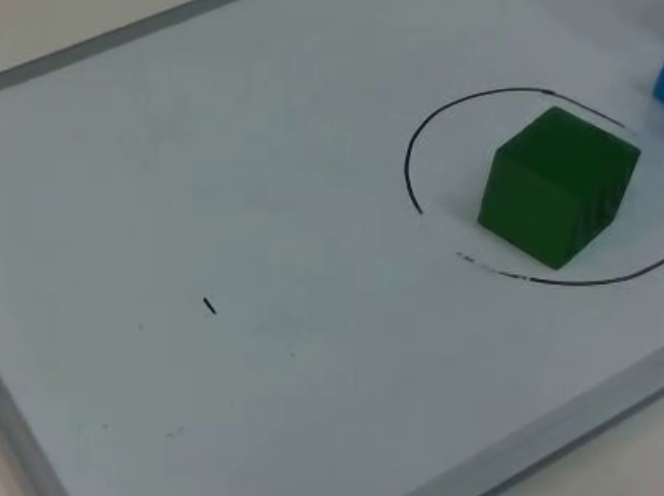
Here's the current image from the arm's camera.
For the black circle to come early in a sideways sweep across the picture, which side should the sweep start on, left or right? right
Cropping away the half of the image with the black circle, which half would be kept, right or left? left
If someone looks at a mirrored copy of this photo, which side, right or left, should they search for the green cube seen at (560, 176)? left
